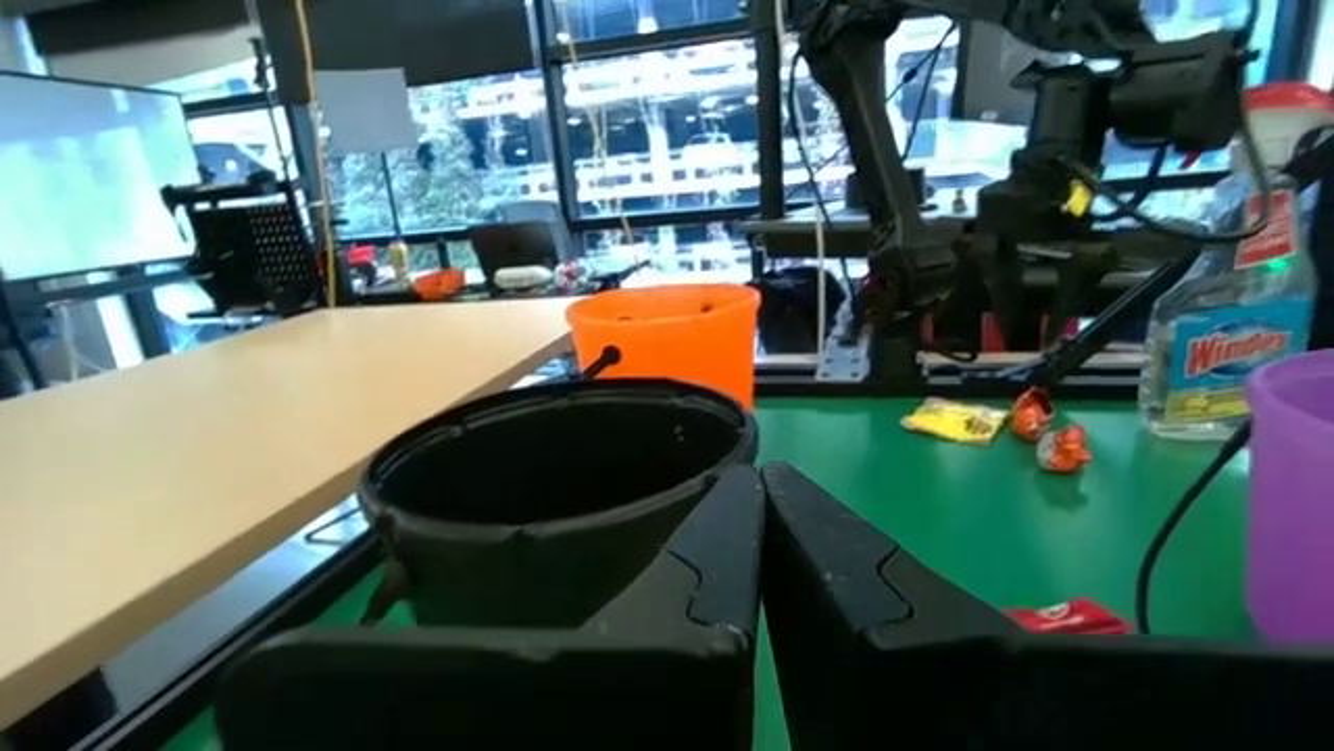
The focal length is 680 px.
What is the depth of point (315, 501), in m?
0.55
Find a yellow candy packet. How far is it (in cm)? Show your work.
Location: (966, 424)
Edge pixels: (911, 413), (999, 429)
Apparent span = sqrt((999 - 911)^2 + (429 - 413)^2) = 89 px
Physical span: about 7.8 cm
Depth = focal length * physical span / apparent span = 680 * 7.8 / 89 = 59.6 cm
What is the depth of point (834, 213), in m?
1.16
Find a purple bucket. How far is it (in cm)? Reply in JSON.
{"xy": [1280, 407], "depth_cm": 27.1}
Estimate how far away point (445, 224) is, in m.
3.64
